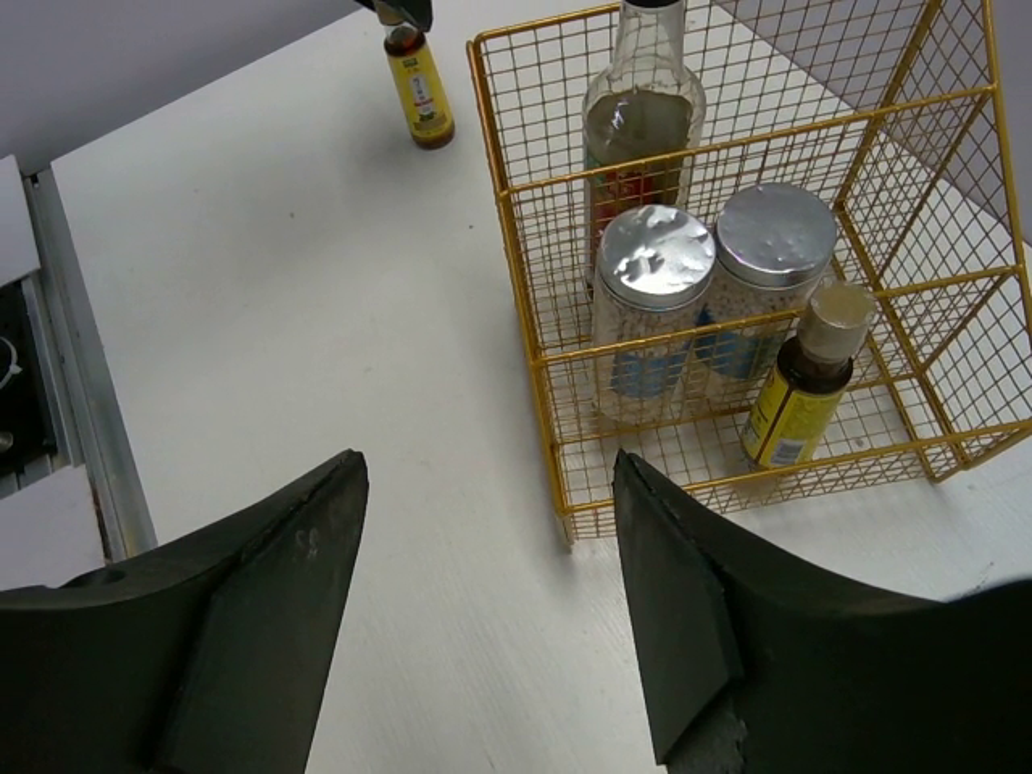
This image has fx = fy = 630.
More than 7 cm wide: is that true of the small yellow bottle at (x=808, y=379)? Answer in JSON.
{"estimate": false}
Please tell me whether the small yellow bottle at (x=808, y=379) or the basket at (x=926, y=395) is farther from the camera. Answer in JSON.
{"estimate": "basket"}
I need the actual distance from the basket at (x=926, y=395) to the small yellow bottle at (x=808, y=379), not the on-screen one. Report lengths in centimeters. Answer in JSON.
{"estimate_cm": 17}
